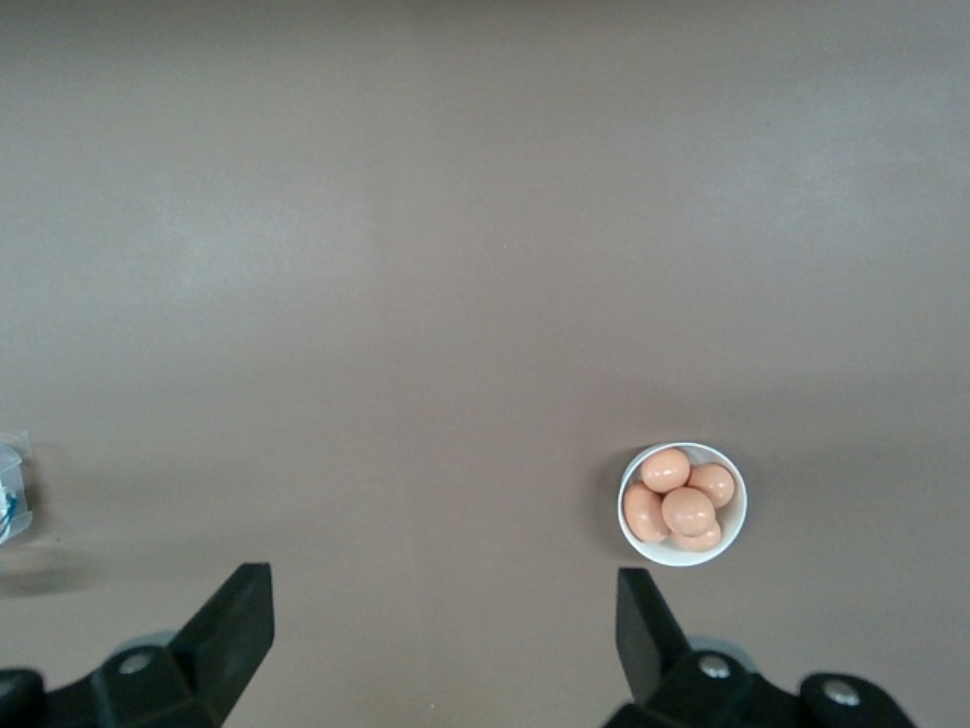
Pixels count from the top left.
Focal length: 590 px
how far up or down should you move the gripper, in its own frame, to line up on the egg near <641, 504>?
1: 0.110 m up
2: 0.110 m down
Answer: 2
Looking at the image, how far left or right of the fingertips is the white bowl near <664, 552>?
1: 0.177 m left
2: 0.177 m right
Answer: 2
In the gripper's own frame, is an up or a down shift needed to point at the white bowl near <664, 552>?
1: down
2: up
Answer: 1
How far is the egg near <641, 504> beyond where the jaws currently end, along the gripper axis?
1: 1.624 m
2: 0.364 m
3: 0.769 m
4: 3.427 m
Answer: 2
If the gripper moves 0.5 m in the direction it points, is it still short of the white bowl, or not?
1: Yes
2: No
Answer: 2
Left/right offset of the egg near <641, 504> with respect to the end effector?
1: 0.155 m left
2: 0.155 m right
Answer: 2
